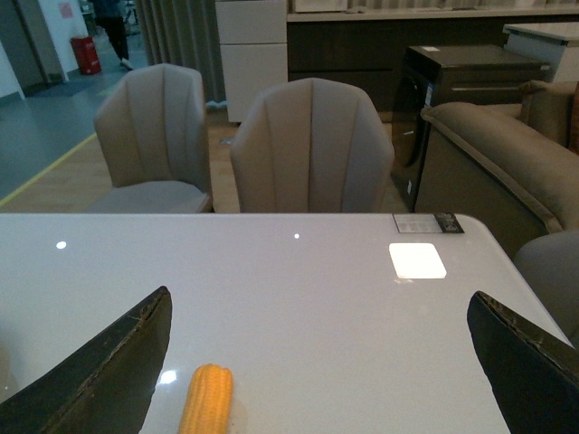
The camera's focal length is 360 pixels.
How far into the scene is the spot at pixel (x=128, y=399), counting from the camera, in mm?
about 78 mm
Find out if the spot at pixel (x=135, y=326) is farther than 50 mm from the camera
(yes/no)
yes
how far apart the spot at pixel (x=58, y=400) and the spot at pixel (x=285, y=119)
In mm, please.
about 994 mm
Quick one: depth of the spot at pixel (x=99, y=360), in mm?
about 71 mm
Distance, the spot at pixel (x=389, y=221) to the spot at pixel (x=135, y=326), in mm?
about 784 mm
Depth check: is the spot at pixel (x=58, y=400) in front of the spot at pixel (x=285, y=119) from the camera's point of view? (yes/no)
yes
Would you say the spot at pixel (x=385, y=176) or the spot at pixel (x=389, y=221) is farther from the camera?
the spot at pixel (x=385, y=176)
